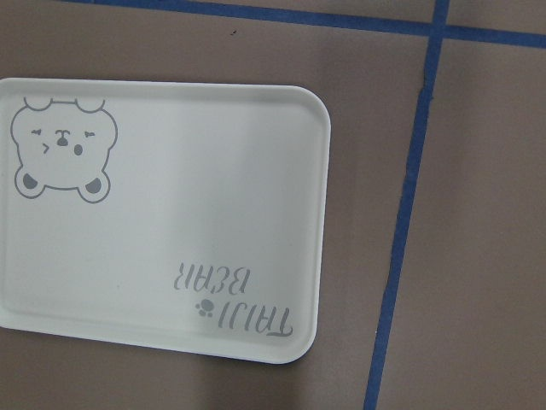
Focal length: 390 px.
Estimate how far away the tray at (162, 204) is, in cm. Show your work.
Actual size ≈ 22.4 cm
Edges: (158, 347), (165, 83)
Size in pixels = √((165 - 158)² + (347 - 83)²) = 264 px
Depth = focal length · actual size / size in pixels = 390 · 22.4 / 264 = 33.1 cm
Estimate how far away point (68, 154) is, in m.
0.348
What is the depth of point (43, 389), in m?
0.363
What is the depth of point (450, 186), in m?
0.305
